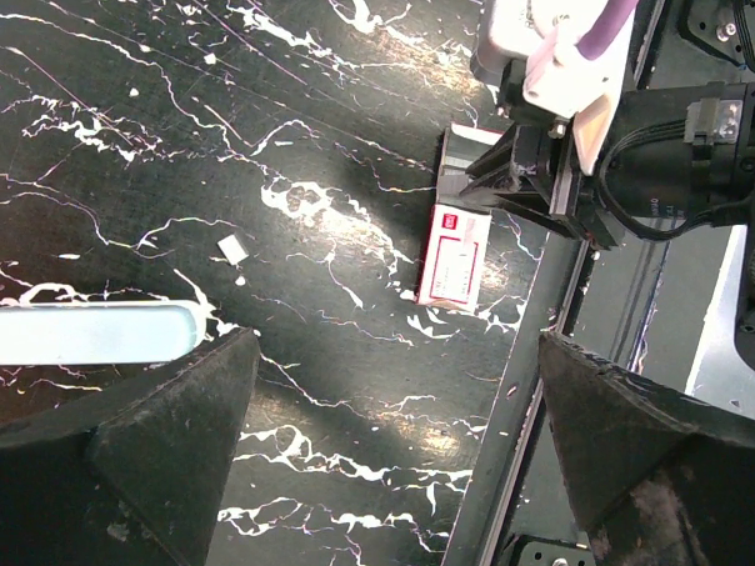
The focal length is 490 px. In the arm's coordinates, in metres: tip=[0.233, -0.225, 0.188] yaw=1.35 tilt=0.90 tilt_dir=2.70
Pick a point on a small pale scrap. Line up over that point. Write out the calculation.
Small pale scrap: at (230, 246)
Going straight down, the gripper lands at: (323, 310)
Error right in the image ~ -0.058 m
Error up in the image ~ 0.040 m
Image right, in the arm's axes = (cos(yaw), sin(yaw)) = (cos(1.35), sin(1.35)) = (0.219, 0.976)
Image up, in the arm's axes = (-sin(yaw), cos(yaw)) = (-0.976, 0.219)
Move = error right * image right + error up * image up = -0.058 * (0.219, 0.976) + 0.040 * (-0.976, 0.219) = (-0.052, -0.048) m
Target = tip + move = (0.233, -0.225) + (-0.052, -0.048) = (0.181, -0.273) m
Length of the move = sqrt((-0.052)**2 + (-0.048)**2) = 0.071 m
Lined up before the move (within 0.02 m)? 0.071 >= 0.02, so no
